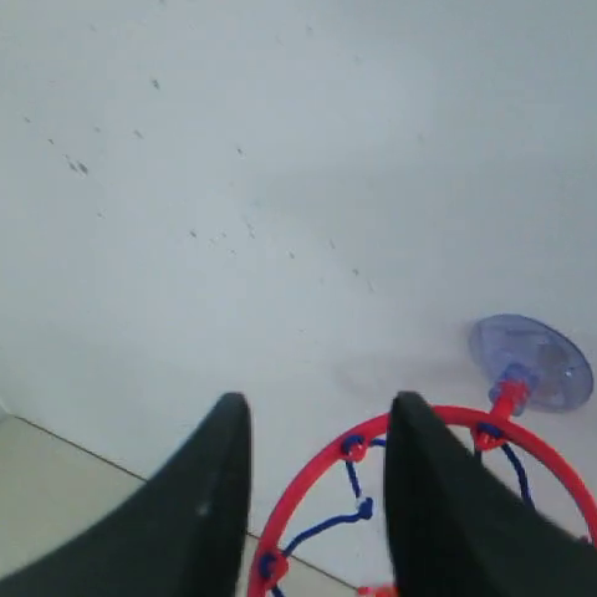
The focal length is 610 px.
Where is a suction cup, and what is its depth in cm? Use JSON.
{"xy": [531, 361], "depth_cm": 20.0}
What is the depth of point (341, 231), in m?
0.22
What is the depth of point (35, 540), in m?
0.61
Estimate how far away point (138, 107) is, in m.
0.25
